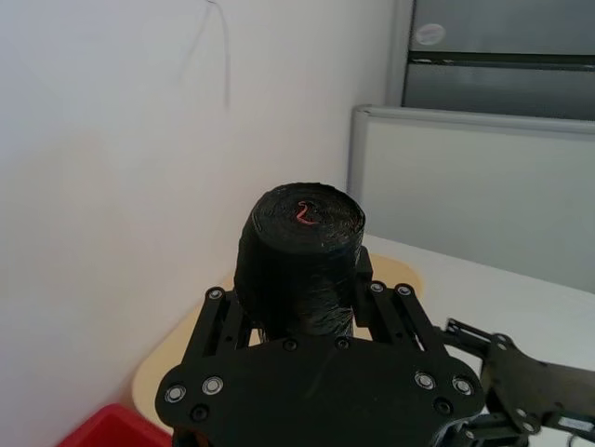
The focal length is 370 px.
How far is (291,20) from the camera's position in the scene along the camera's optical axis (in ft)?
1.683

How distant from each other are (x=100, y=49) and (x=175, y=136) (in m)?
0.105

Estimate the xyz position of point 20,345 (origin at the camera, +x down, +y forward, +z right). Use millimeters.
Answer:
(92, 283, -216)

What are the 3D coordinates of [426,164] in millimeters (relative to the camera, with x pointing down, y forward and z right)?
(-139, 801, 280)

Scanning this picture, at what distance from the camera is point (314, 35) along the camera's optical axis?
0.586 meters

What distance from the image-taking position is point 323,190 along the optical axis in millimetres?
150

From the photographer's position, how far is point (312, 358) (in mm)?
107

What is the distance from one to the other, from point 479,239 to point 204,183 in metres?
0.656

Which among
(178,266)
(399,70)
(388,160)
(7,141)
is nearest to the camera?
(7,141)

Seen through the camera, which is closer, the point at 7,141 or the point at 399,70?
the point at 7,141

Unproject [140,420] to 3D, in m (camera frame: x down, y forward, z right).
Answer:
(0.182, 0.343, -0.149)

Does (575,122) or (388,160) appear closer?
(575,122)

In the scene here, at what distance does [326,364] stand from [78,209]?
27.6 cm

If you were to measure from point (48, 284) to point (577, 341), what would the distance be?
0.646 metres

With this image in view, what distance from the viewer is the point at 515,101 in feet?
3.098

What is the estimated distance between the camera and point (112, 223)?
331 millimetres

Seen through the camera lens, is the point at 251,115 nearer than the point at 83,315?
No

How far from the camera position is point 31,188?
263mm

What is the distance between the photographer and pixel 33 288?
0.281 meters

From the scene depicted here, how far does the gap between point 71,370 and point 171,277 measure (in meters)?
0.130

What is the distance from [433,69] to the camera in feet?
3.266

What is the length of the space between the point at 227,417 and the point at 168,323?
14.64 inches

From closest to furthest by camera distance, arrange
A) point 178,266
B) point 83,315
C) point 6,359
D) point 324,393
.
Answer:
1. point 324,393
2. point 6,359
3. point 83,315
4. point 178,266
